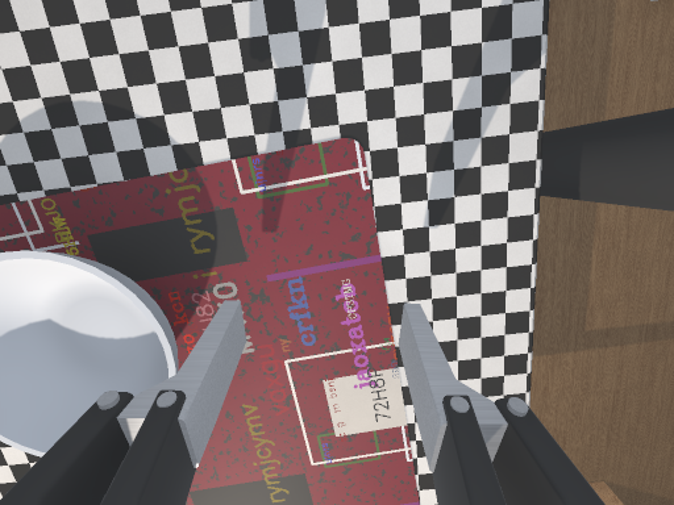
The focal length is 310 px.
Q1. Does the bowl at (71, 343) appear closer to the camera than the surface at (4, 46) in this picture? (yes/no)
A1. No

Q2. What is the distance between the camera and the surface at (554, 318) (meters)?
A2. Approx. 1.176m

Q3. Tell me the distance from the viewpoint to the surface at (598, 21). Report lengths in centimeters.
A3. Approx. 93.1cm

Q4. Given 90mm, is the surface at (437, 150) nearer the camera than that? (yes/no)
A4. No

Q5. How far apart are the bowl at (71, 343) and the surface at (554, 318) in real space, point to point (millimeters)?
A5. Approx. 1411mm

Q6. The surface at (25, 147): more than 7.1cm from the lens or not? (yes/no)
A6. Yes

